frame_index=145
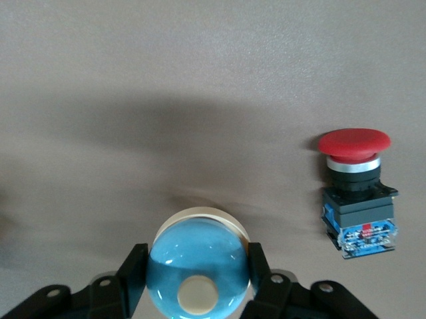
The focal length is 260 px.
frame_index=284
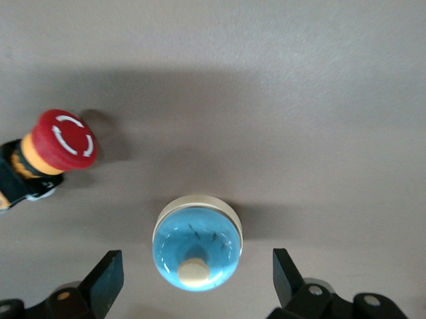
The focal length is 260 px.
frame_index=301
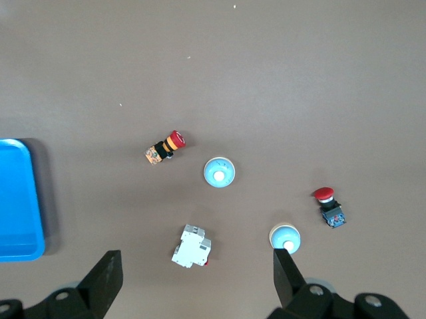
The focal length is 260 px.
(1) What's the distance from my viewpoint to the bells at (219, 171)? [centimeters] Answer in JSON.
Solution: {"answer_cm": 50.0}
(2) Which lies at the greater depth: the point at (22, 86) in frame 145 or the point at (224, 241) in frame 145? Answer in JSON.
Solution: {"answer": "point at (22, 86) in frame 145"}
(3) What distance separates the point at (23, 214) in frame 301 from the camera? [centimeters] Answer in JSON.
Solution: {"answer_cm": 56.4}
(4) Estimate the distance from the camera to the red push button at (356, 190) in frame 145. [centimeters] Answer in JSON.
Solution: {"answer_cm": 15.0}
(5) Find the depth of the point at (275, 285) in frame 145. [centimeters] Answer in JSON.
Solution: {"answer_cm": 10.8}
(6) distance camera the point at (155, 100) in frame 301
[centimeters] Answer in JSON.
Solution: {"answer_cm": 51.7}
